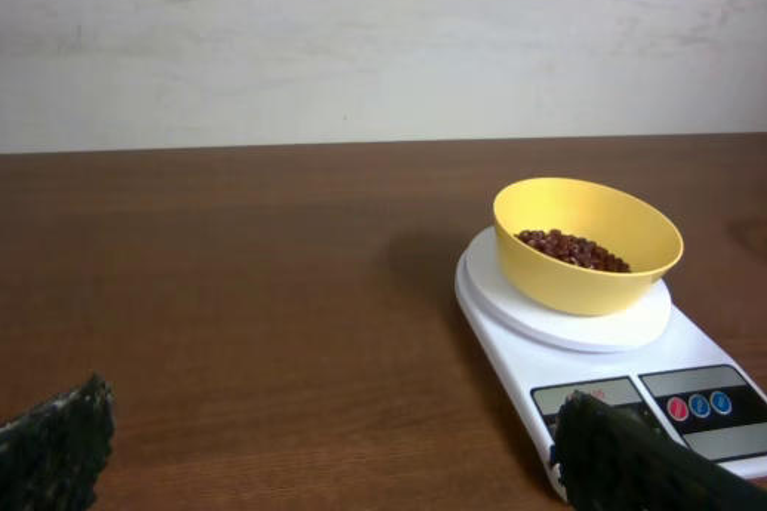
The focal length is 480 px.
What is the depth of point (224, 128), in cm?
59.1
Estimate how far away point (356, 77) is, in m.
0.585
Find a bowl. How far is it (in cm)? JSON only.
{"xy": [573, 206], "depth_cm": 37.1}
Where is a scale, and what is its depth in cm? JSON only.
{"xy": [632, 356], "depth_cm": 30.3}
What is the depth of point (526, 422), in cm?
27.3
